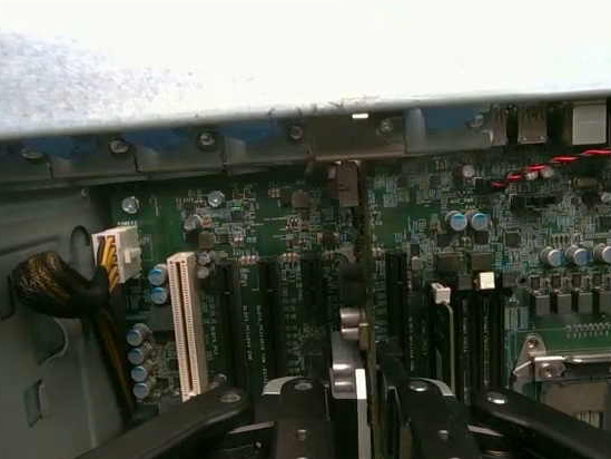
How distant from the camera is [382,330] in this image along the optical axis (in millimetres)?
217

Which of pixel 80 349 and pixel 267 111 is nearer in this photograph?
pixel 267 111

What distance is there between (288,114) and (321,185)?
150mm

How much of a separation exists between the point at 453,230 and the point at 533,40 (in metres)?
0.16

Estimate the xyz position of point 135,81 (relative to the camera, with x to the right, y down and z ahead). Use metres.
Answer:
(-0.023, -0.020, 0.059)

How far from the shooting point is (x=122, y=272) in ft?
0.64

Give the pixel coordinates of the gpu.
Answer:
(346, 372)

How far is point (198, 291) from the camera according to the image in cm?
21.7

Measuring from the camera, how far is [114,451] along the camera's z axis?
0.08m

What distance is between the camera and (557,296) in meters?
0.21

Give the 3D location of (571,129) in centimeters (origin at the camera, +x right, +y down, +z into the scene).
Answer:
(11.1, -4.1, 17.6)

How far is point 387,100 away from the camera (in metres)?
0.06

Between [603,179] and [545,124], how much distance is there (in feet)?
0.15

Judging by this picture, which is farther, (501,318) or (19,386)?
(501,318)

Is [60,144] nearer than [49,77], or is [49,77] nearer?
[49,77]

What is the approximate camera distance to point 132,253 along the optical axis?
8.05 inches

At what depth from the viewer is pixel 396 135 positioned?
0.10 m

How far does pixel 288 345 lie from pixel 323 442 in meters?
0.14
